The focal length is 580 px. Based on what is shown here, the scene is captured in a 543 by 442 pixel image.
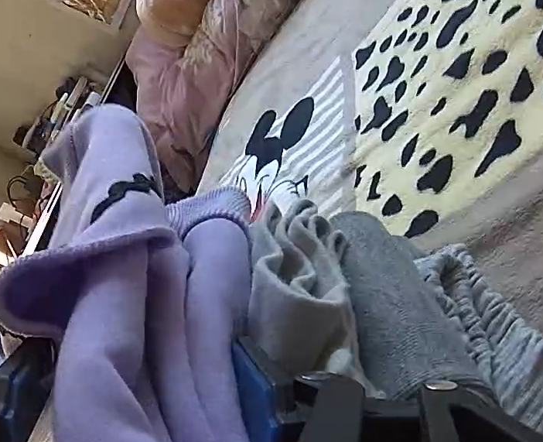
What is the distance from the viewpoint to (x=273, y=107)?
0.72m

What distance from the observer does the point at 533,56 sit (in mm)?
299

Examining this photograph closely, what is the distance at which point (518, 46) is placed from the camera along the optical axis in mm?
315

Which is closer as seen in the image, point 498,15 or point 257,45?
point 498,15

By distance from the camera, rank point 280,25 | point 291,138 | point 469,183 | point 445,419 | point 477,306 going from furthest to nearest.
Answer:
point 280,25
point 291,138
point 469,183
point 477,306
point 445,419

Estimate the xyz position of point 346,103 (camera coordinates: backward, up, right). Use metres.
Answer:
(-0.523, 0.107, 0.071)

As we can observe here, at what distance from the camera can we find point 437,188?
1.113ft

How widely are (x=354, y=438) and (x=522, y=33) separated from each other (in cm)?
31.4

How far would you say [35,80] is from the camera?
5.341ft

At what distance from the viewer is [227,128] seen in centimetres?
89.1

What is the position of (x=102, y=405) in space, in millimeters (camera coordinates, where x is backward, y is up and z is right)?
(-89, -31, -27)

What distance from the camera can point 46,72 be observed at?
5.268 ft

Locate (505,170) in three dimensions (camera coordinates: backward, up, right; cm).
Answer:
(-28.8, 2.5, 12.6)

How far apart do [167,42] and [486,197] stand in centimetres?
90.4

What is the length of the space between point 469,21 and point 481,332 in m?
0.28

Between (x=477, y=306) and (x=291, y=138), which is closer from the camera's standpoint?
(x=477, y=306)

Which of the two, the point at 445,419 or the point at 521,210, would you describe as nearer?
the point at 445,419

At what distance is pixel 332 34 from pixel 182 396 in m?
0.59

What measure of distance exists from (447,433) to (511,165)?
0.788 ft

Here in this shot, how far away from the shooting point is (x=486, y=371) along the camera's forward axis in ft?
0.56

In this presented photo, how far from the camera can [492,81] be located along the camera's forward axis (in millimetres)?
329

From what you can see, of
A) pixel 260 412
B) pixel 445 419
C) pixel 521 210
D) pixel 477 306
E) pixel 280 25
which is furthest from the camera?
pixel 280 25

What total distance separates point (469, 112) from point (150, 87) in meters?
0.94
